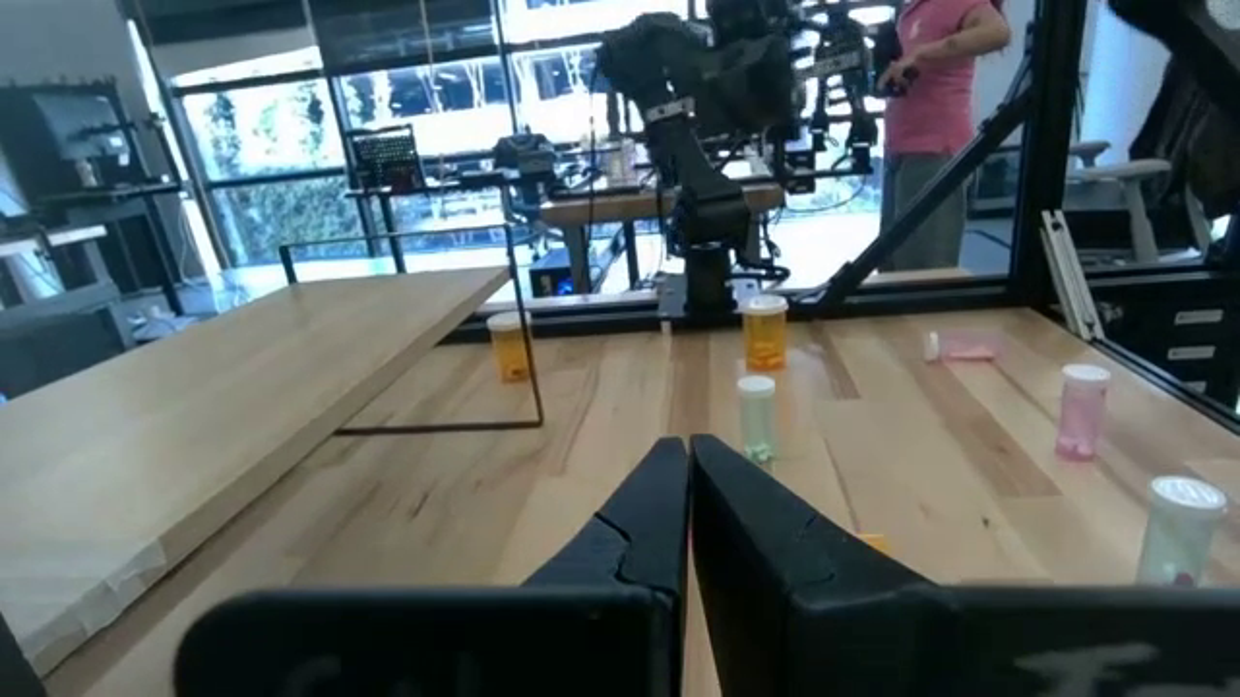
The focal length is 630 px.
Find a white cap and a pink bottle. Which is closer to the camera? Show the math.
White cap: at (756, 386), depth: about 47.9 cm
Pink bottle: at (1087, 378), depth: about 40.7 cm
Depths: 40.7 < 47.9
Closer to the camera: pink bottle
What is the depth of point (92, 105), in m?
3.487
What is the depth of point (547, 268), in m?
2.790
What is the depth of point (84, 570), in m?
0.170
